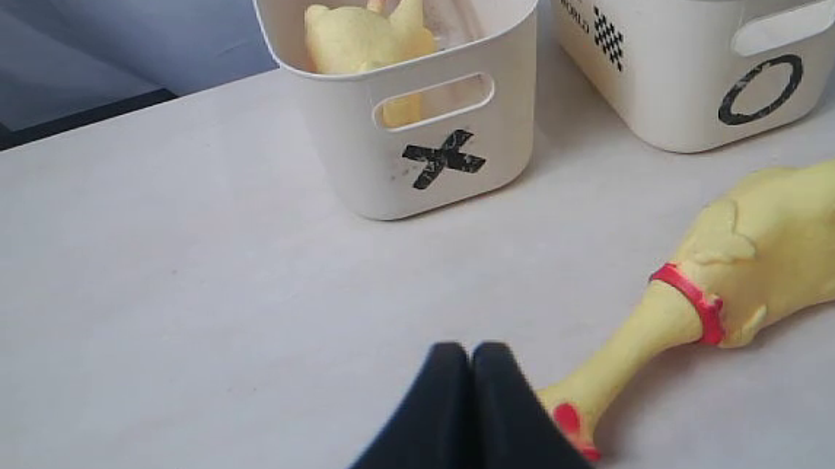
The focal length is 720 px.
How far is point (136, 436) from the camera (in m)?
0.433
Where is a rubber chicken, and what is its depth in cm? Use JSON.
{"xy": [778, 248], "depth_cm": 39.2}
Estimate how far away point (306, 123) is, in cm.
47.7
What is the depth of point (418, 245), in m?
0.512
